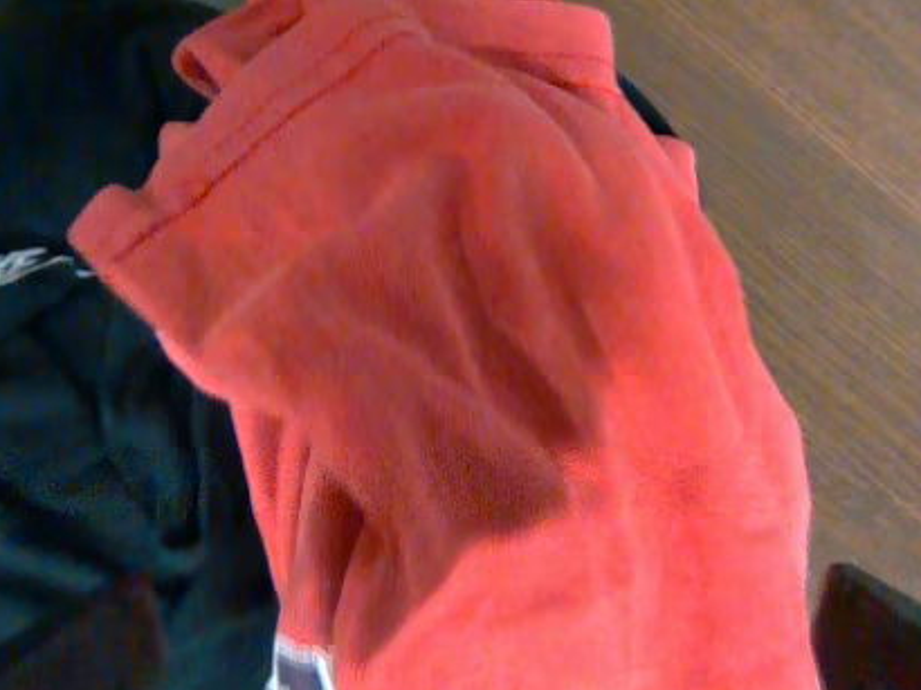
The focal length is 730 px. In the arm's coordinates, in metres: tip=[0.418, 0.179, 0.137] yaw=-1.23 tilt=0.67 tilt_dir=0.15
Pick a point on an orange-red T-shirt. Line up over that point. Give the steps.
Orange-red T-shirt: at (409, 248)
Spot straight below the gripper: (472, 590)
Offset right in the image ≈ -0.011 m
Offset up in the image ≈ 0.058 m
Image right, in the arm's axes = (cos(yaw), sin(yaw)) = (cos(-1.23), sin(-1.23)) = (0.334, -0.942)
Image up, in the arm's axes = (-sin(yaw), cos(yaw)) = (0.942, 0.334)
Move = offset right × image right + offset up × image up = -0.011 × (0.334, -0.942) + 0.058 × (0.942, 0.334) = (0.051, 0.030) m
Goal = tip + move = (0.418, 0.179) + (0.051, 0.030) = (0.469, 0.209) m
Distance to move = √(0.051² + 0.030²) = 0.059 m
Lined up already (within 0.02 m)? 0.059 ≥ 0.02, so no
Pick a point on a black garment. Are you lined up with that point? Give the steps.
Black garment: at (10, 468)
Spot straight below the gripper: (472, 590)
Offset right in the image ≈ -0.101 m
Offset up in the image ≈ 0.019 m
Image right, in the arm's axes = (cos(yaw), sin(yaw)) = (cos(-1.23), sin(-1.23)) = (0.334, -0.942)
Image up, in the arm's axes = (-sin(yaw), cos(yaw)) = (0.942, 0.334)
Move = offset right × image right + offset up × image up = -0.101 × (0.334, -0.942) + 0.019 × (0.942, 0.334) = (-0.016, 0.101) m
Goal = tip + move = (0.418, 0.179) + (-0.016, 0.101) = (0.402, 0.280) m
Distance to move = √((-0.016)² + 0.101²) = 0.102 m
Lined up (within 0.02 m)? 0.102 ≥ 0.02, so no
